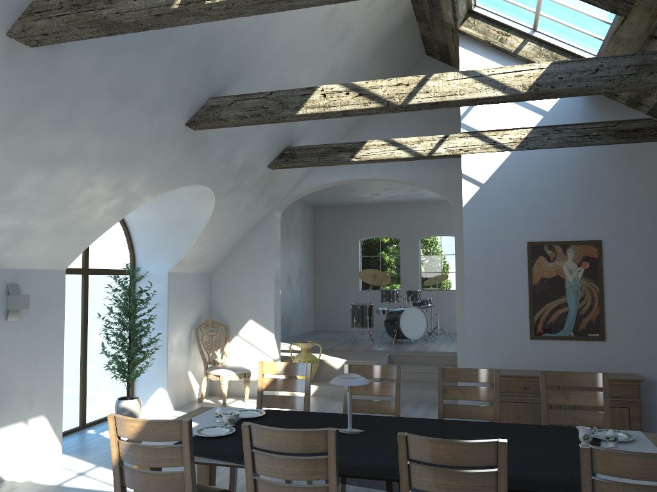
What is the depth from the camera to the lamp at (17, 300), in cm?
497.0
